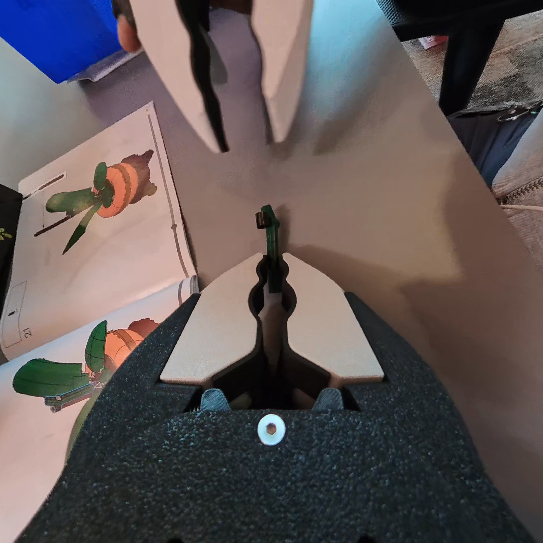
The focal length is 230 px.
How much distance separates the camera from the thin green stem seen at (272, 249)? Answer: 140 millimeters
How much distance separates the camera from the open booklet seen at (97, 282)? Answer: 183 millimeters
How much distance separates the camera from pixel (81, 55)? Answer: 239 millimeters
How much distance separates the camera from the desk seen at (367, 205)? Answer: 144 millimeters
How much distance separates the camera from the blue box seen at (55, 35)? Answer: 221 millimeters
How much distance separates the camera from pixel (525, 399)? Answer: 101 millimeters
